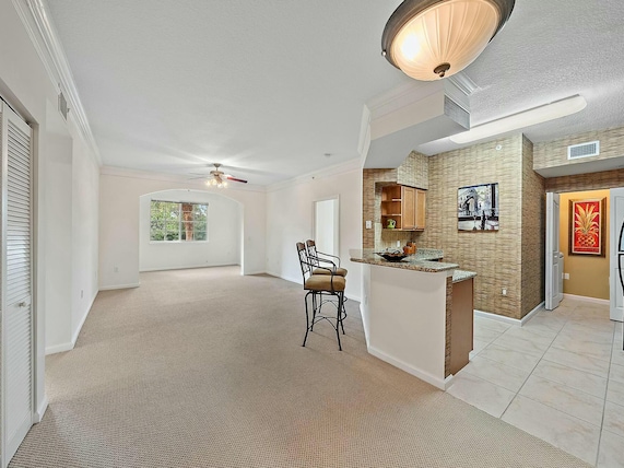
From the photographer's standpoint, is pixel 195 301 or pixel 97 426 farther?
pixel 195 301

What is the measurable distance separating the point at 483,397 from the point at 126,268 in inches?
260

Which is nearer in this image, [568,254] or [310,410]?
[310,410]

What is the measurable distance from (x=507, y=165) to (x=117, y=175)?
7.21 m

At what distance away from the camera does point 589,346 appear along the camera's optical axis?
2.96 metres

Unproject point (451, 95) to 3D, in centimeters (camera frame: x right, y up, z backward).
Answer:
(122, 120, -227)

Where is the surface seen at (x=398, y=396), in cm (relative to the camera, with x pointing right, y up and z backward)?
(68, -129, -207)

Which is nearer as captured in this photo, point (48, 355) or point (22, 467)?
point (22, 467)

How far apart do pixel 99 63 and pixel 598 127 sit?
5422mm

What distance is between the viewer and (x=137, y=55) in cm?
196

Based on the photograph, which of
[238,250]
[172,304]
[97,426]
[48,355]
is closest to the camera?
[97,426]

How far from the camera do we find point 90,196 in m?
4.07

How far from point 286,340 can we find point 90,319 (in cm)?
287

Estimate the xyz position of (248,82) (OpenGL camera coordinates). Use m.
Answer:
(-0.56, 1.34, -2.32)

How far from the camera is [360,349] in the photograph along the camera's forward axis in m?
2.88

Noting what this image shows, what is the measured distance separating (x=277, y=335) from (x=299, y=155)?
3007mm

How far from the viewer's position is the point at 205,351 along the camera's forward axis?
2802 mm

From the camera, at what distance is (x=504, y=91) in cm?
247

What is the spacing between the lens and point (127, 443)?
1.58 metres

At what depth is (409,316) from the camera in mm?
2437

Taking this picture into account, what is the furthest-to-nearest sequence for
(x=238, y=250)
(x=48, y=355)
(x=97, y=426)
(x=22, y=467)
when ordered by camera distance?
(x=238, y=250) → (x=48, y=355) → (x=97, y=426) → (x=22, y=467)

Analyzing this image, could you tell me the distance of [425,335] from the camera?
2.31 m

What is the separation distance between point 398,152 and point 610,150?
107 inches
